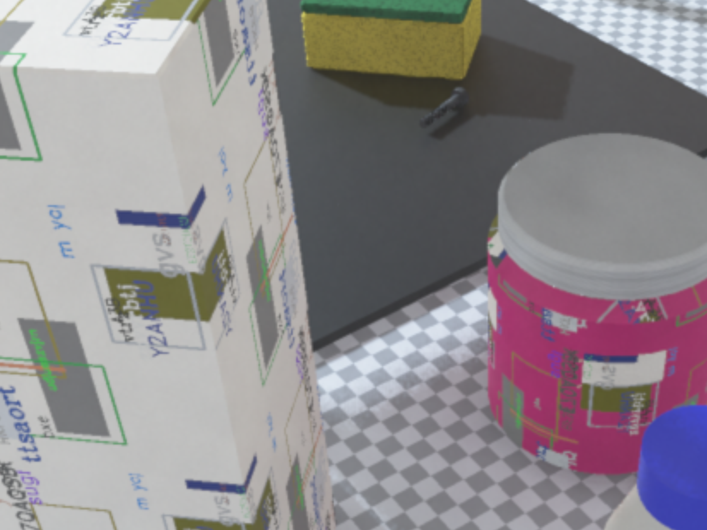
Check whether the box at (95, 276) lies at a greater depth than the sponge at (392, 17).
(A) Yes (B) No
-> (B)
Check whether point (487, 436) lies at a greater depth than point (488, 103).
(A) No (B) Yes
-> (A)
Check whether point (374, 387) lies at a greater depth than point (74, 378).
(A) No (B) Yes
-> (B)
